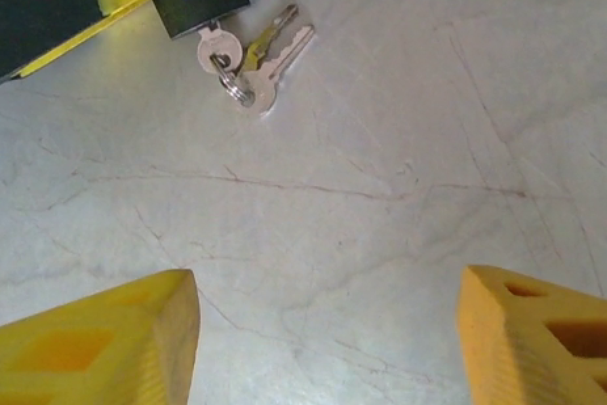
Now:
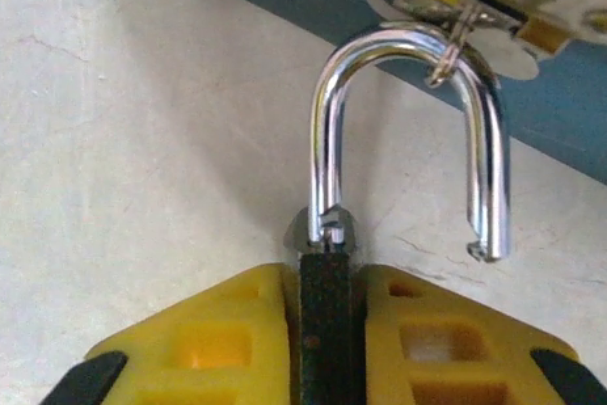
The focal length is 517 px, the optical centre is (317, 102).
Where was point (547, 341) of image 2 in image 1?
on the gripper
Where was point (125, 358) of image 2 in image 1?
on the gripper
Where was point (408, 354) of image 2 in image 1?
on the gripper
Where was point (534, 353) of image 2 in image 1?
on the gripper
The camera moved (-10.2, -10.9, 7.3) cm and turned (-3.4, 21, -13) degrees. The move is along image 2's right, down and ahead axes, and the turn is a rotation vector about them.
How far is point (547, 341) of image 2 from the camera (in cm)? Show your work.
Match in image 1: it moves with the camera, so can't triangulate
Depth by eye ≈ 6.5 cm
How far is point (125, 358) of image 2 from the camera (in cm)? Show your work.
Match in image 1: it moves with the camera, so can't triangulate
Depth by eye ≈ 6.3 cm
